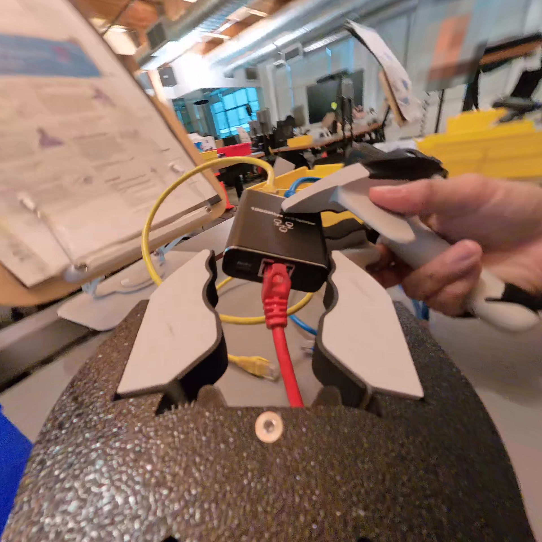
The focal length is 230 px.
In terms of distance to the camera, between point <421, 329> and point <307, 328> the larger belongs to point <307, 328>.
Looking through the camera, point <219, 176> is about 1993 mm away.
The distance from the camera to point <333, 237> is 171 mm.
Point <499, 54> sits 1749 mm from the camera.
